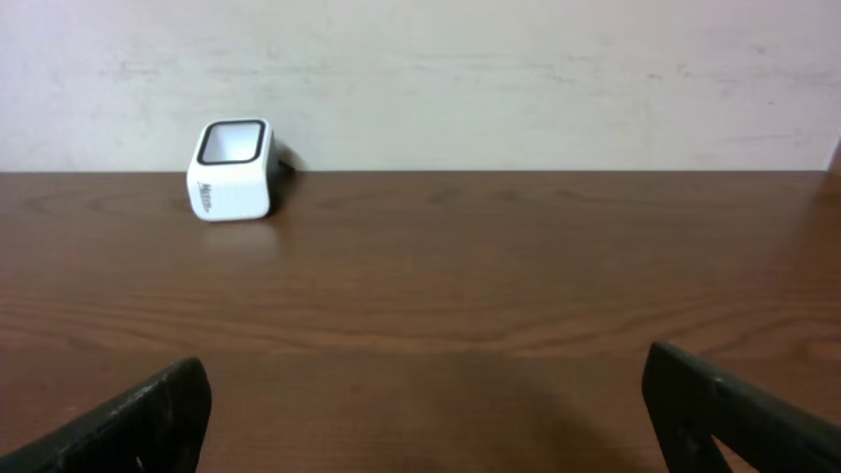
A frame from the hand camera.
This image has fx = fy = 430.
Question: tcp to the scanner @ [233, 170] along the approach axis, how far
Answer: roughly 38 cm

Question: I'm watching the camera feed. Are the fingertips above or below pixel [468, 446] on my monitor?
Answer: above

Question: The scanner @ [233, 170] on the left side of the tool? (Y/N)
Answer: Y

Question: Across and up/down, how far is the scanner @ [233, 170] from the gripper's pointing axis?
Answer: left 20 cm, then down 6 cm

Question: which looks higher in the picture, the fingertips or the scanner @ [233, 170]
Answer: the scanner @ [233, 170]

